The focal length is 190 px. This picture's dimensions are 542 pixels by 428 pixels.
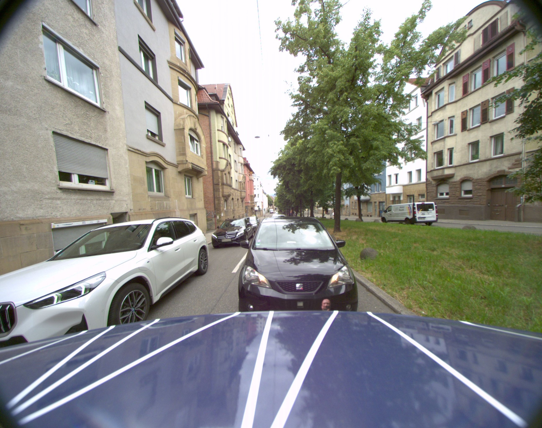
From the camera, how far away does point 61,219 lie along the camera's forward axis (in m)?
5.86

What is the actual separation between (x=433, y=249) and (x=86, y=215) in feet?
38.2

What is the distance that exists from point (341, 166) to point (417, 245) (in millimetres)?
4004

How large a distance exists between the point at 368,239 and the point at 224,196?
18.2 meters

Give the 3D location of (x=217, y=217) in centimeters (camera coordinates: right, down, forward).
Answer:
(-642, 10, 2252)

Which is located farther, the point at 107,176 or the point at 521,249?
the point at 107,176

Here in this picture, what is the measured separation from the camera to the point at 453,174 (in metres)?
19.5

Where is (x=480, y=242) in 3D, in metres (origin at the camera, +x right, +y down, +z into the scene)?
(6.74, 0.87, 6.17)

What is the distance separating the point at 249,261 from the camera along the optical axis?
296 cm

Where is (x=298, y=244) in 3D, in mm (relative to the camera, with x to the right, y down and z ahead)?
(574, 611, 4103)

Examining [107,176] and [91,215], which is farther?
[107,176]

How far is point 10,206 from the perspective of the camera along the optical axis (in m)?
4.78

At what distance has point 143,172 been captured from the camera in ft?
31.9

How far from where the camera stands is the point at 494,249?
548 cm

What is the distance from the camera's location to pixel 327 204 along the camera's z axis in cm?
2880

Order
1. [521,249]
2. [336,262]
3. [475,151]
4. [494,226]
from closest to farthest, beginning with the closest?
[336,262], [521,249], [494,226], [475,151]

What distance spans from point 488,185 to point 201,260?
78.6 ft

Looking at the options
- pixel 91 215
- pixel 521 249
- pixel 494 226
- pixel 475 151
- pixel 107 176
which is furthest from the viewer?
pixel 475 151

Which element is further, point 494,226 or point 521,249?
point 494,226

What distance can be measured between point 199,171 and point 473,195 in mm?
24784

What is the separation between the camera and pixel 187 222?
14005 millimetres

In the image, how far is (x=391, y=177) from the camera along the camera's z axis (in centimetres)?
2924

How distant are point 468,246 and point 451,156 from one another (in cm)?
2322
